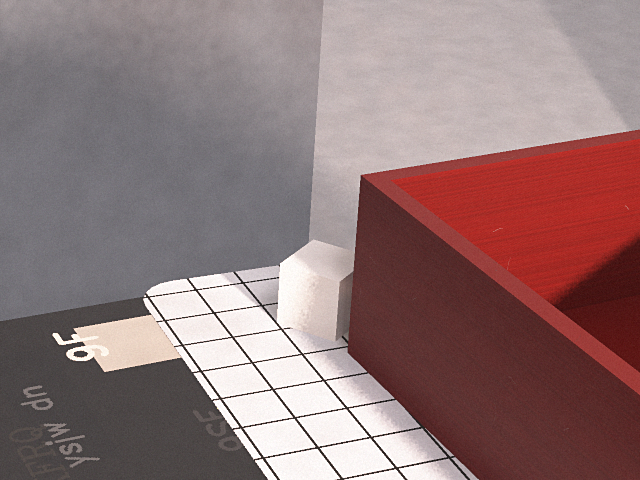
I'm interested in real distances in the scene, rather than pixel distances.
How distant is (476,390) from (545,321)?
0.054 m

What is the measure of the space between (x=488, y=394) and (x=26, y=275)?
185.0 cm

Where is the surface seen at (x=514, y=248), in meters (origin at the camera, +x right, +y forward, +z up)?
(0.076, 0.671, -0.003)

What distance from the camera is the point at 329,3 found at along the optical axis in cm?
390.7

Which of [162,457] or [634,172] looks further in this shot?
[634,172]

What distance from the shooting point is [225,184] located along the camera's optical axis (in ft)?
8.037

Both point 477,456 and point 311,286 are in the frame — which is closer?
point 477,456

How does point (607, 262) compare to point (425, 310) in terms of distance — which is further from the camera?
point (607, 262)

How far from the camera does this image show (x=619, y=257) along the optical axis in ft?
2.298

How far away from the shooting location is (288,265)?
66.9cm

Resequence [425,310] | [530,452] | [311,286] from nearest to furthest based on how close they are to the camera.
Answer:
[530,452], [425,310], [311,286]

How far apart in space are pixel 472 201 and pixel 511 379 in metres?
0.108

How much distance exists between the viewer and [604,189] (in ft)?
2.233

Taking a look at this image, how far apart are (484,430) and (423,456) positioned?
0.098 ft

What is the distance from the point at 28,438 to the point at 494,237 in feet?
0.637

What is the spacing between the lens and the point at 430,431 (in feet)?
2.017

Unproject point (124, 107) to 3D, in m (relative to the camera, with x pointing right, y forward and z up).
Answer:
(-0.264, 2.325, 0.179)

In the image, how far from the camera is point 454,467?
1.955ft

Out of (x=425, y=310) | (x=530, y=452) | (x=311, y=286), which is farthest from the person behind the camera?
(x=311, y=286)

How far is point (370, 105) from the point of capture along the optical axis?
335.3cm

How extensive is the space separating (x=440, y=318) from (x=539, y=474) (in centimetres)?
7.0

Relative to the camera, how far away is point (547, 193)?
2.189 ft

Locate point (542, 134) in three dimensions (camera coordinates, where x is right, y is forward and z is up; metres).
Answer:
(0.423, 3.270, 0.201)
